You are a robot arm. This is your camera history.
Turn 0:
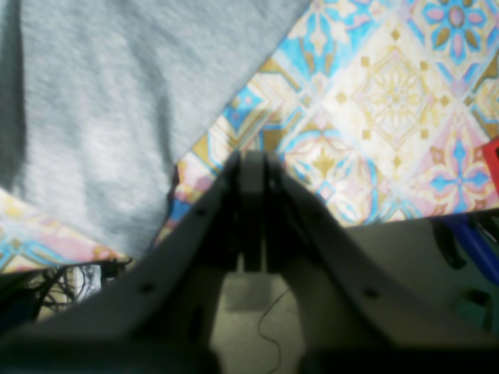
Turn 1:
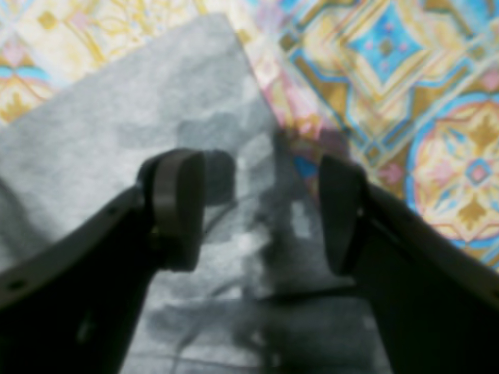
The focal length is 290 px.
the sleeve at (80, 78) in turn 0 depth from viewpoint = 6.2 in.
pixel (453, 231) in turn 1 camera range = 6.6 in.
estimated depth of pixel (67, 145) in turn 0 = 6.1 in.
